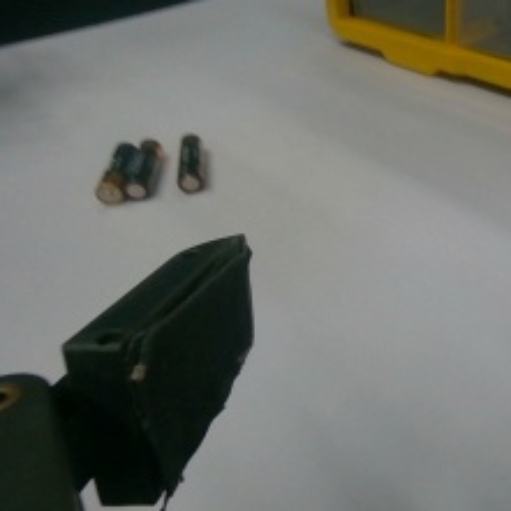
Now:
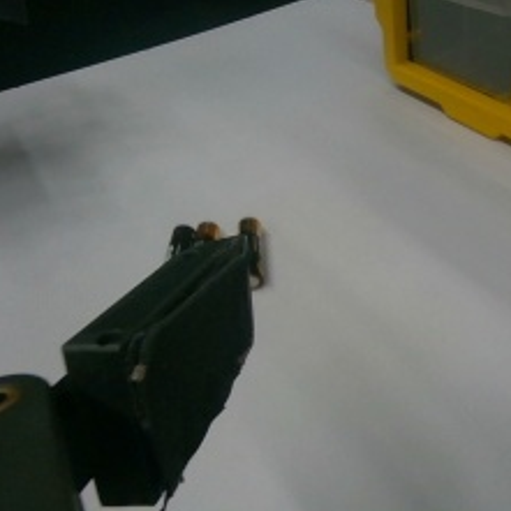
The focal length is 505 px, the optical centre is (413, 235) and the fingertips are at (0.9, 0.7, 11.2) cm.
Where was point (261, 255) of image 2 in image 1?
[202, 163]
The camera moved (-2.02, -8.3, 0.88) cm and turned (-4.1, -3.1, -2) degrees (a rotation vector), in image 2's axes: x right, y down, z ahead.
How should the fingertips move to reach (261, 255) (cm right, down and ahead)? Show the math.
Same point in image 1: (202, 163)
Lens distortion: small
With the camera's turn undone = (202, 163) rotated by (4.1, 3.1, 2) degrees = (234, 121)
Shift in y = 121 − 255 = -134 px
Pixels from centre = 121 − 235 = -114 px
Depth = (focal length × move down − pixels from centre × move ahead) / shift = (505 × (-8.3) − (-114) × 0.88) / (-134) = (-4191.5 − (-100.32)) / (-134) = -4091.18 / (-134) = 30.5 cm
Right of the camera = (x − centre x) × depth / focal length = (261 − 413) × 30.5 / 505 = -9.2 cm
Down from the camera = (y − centre y) × depth / focal length = (255 − 235) × 30.5 / 505 = 1.2 cm
From the fingertips = (right, down, depth) − fingertips = (-9.2, 1.2, 30.5) − (0.9, 0.7, 11.2) = (-10.1, 0.5, 19.3) cm
Between the fingers? no
